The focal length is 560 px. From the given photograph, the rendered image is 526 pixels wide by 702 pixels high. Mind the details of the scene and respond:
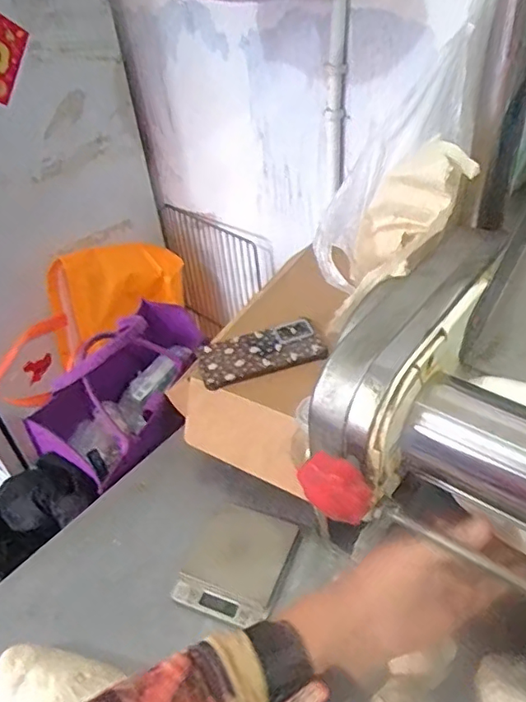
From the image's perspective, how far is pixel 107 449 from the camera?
97.5cm

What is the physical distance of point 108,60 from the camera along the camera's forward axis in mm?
1067

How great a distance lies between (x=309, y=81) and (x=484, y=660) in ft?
2.643

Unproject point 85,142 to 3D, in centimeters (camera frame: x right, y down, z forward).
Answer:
(-34.7, -40.6, 109.6)

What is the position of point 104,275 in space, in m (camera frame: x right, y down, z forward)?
(-0.324, -0.154, 1.143)

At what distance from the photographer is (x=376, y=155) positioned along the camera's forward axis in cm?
45.1

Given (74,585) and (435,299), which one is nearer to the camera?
(435,299)

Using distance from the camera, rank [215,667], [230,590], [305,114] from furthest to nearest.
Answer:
[305,114], [230,590], [215,667]

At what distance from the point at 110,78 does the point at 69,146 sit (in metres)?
0.155

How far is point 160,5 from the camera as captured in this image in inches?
41.10

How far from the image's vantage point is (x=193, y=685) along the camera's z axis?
33.3 cm

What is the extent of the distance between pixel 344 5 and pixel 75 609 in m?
0.842

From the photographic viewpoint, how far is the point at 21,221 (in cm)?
109.0

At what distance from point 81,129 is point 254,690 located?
102.5cm

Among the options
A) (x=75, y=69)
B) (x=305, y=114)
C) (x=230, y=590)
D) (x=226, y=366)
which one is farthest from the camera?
(x=75, y=69)

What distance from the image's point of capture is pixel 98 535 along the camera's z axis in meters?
0.670

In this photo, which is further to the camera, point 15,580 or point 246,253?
point 246,253

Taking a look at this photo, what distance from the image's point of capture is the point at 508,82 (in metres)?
0.433

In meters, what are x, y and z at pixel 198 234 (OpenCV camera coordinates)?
(-0.141, -0.257, 1.236)

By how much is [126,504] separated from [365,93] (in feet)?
2.180

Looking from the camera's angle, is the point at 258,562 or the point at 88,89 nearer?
the point at 258,562

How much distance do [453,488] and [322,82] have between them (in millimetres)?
707

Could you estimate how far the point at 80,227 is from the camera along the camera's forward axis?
4.083ft
